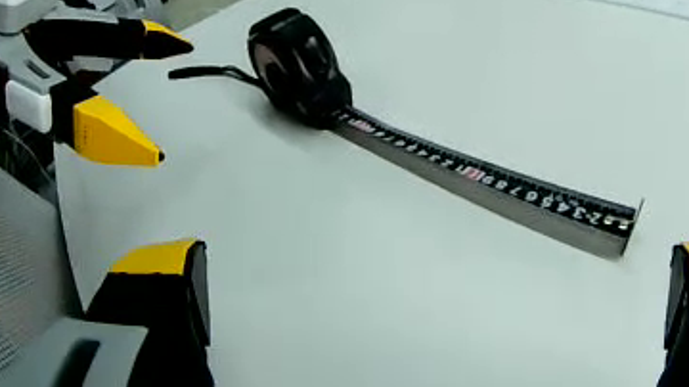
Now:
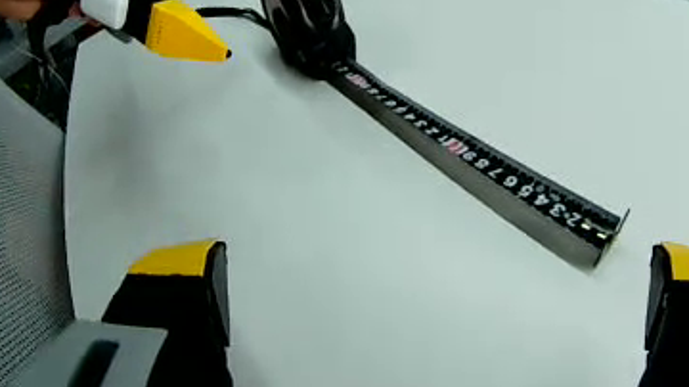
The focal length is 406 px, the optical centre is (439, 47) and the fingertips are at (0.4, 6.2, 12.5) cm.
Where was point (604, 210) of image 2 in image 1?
[620, 205]
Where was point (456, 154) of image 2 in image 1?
[475, 180]
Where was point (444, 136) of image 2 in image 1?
[460, 166]
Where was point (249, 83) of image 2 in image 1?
[247, 139]
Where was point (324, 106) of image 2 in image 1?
[330, 152]
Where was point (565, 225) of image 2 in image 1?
[589, 224]
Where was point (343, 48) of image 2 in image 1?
[339, 97]
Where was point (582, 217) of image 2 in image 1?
[603, 215]
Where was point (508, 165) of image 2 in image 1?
[525, 182]
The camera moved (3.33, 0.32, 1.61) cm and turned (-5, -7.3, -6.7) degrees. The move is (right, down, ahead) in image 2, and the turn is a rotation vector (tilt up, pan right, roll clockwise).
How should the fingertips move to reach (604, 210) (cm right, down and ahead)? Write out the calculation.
Match in image 1: (620, 205)
Lens distortion: large, but it has little effect on this depth
Without the rotation = (620, 205) rotated by (5, 7.3, 6.7) degrees = (660, 198)
Parallax in x = 660 − 604 = 56 px
Pixels from centre = 660 − 439 = 221 px
Depth = (focal length × move right − pixels from centre × move ahead) / parallax = (406 × 3.33 − 221 × 1.61) / 56 = (1351.98 − 355.81) / 56 = 996.17 / 56 = 17.8 cm
Right of the camera ≈ 8.2 cm
Down from the camera ≈ 8.0 cm
From the fingertips = (right, down, depth) − fingertips = (8.2, 8.0, 17.8) − (0.4, 6.2, 12.5) = (7.8, 1.8, 5.3) cm
Between the fingers? no
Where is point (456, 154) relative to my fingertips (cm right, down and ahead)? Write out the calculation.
Match in image 1: (475, 180)
Lens distortion: small
Without the rotation = (475, 180) rotated by (5, 7.3, 6.7) degrees = (513, 150)
Parallax in x = 513 − 456 = 57 px
Pixels from centre = 513 − 439 = 74 px
Depth = (focal length × move right − pixels from centre × move ahead) / parallax = (406 × 3.33 − 74 × 1.61) / 57 = (1351.98 − 119.14) / 57 = 1232.84 / 57 = 21.6 cm
Right of the camera = (x − centre x) × depth / focal length = (456 − 439) × 21.6 / 406 = 0.9 cm
Down from the camera = (y − centre y) × depth / focal length = (154 − 47) × 21.6 / 406 = 5.7 cm
From the fingertips = (right, down, depth) − fingertips = (0.9, 5.7, 21.6) − (0.4, 6.2, 12.5) = (0.5, -0.5, 9.1) cm
Between the fingers? no
